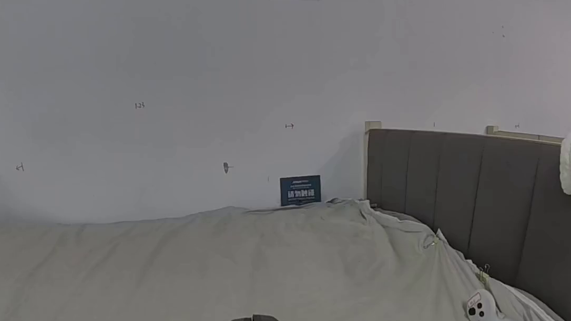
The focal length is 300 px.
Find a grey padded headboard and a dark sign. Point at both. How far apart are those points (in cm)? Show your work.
Grey padded headboard: at (521, 213), depth ≈ 42.1 cm
Dark sign: at (301, 188), depth ≈ 126.7 cm
Offset in the image plane ≈ 32.0 cm
Depth offset = 126.7 - 42.1 = 84.6 cm
Distance = sqrt(offset in the image plane^2 + depth offset^2) = sqrt(32.0^2 + 84.6^2) = 90.4 cm
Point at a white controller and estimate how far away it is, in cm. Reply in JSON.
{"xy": [483, 314], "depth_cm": 37.6}
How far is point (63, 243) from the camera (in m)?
0.871
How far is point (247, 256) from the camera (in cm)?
75.1
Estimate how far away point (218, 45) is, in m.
1.113
